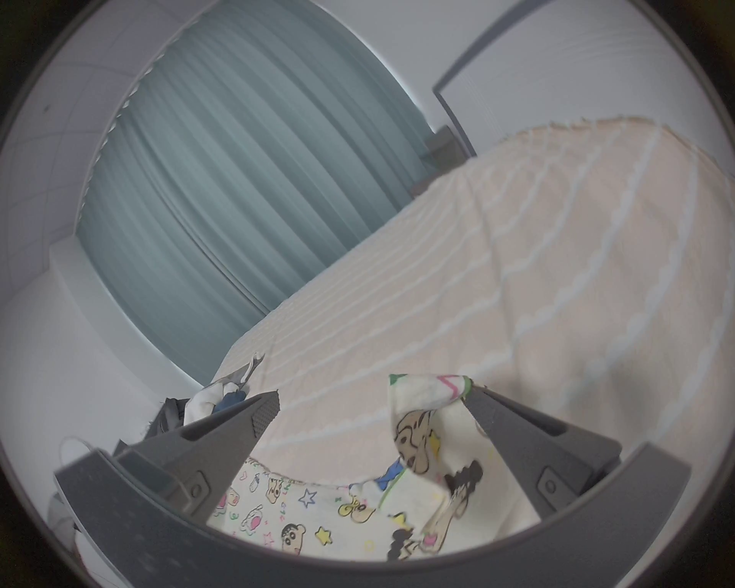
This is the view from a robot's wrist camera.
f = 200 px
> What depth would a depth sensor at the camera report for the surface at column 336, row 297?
0.624m
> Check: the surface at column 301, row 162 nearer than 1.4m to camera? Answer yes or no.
Yes
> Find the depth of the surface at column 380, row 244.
0.756m
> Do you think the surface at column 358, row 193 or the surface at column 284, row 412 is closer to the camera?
The surface at column 284, row 412
